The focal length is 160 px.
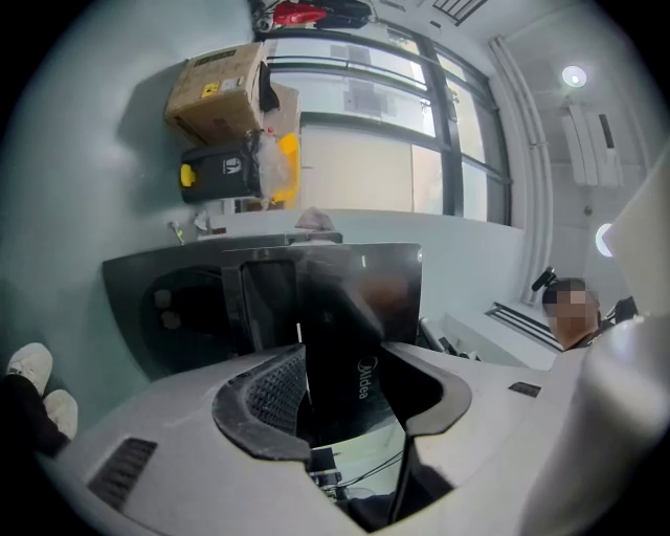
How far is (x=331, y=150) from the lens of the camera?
52.79 inches

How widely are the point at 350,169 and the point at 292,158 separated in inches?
33.53

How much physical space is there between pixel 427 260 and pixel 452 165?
1.324 metres

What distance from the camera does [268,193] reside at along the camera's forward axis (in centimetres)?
75.5

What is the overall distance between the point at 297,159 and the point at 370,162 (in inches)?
39.51

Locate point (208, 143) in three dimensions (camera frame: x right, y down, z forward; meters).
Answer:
(-0.719, -0.676, 0.605)

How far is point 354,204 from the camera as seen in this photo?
1.496m

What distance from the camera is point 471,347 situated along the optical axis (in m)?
1.267

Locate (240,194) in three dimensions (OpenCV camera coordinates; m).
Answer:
(-0.524, -0.381, 0.732)

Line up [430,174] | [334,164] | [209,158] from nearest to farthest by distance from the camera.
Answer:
[209,158] → [334,164] → [430,174]

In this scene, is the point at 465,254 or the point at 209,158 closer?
the point at 209,158

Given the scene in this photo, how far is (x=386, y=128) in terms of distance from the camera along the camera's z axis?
1.340 m

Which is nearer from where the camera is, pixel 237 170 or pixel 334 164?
pixel 237 170

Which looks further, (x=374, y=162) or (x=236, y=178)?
(x=374, y=162)

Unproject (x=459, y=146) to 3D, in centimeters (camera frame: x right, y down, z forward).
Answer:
(159.4, -156.8, 148.1)

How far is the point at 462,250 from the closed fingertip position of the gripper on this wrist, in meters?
1.991

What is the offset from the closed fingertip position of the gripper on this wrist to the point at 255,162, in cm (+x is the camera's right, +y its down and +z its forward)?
(-41.1, -55.8, 54.1)

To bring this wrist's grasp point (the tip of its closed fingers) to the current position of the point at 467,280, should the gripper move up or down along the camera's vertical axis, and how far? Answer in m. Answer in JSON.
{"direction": "down", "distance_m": 0.134}

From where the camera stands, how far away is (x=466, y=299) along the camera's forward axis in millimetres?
1708

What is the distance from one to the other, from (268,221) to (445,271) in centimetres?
177.3

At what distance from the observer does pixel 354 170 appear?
1.425 m

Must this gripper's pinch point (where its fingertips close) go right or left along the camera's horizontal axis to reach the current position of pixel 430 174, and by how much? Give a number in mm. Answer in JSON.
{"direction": "right", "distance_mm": 1109}

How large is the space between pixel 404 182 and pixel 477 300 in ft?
6.229

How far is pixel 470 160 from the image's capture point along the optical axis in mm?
1577

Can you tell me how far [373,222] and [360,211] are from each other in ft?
0.458

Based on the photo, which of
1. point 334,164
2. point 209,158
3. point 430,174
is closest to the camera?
point 209,158

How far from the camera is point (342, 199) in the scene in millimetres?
1466
